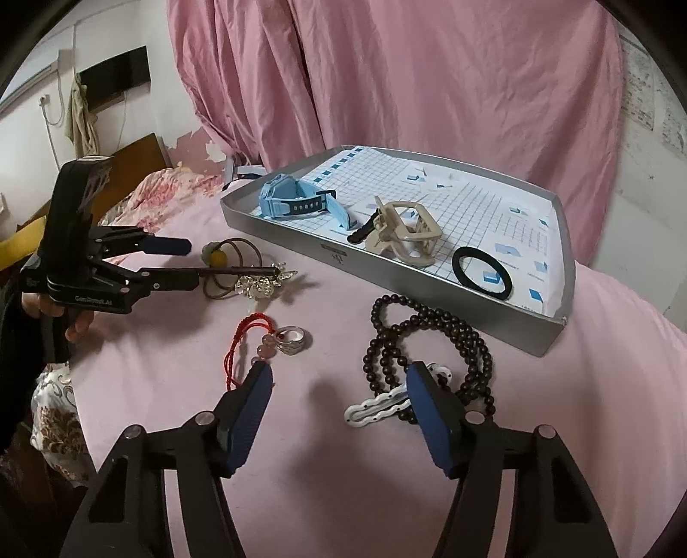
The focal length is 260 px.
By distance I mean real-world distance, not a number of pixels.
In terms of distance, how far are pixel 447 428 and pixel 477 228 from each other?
222 mm

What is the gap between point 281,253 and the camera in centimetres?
23.9

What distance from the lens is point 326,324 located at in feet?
0.57

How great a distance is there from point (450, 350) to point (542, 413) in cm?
7.2

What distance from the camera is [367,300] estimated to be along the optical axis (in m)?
0.19

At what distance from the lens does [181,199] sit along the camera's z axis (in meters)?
1.22

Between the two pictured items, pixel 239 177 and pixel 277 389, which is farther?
pixel 239 177

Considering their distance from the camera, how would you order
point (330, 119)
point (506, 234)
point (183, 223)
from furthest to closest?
1. point (330, 119)
2. point (183, 223)
3. point (506, 234)

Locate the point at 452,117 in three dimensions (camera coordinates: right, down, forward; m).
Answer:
(0.307, -0.489, 0.542)

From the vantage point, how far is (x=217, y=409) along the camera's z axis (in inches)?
2.99

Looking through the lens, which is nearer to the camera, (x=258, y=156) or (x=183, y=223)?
(x=183, y=223)

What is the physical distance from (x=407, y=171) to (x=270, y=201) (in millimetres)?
201

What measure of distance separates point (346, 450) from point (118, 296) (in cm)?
17.2

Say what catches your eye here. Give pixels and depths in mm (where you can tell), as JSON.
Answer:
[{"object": "white clip", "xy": [378, 408], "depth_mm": 123}, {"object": "blue watch", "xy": [292, 200]}, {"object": "grey tray", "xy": [430, 292], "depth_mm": 159}, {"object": "dark bead necklace", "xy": [463, 334]}]

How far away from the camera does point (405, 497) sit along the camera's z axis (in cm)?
9.4

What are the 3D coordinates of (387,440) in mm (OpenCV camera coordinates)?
(24, 71, 116)

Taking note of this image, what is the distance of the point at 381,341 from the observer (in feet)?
0.52

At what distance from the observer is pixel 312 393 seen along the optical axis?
0.460 feet
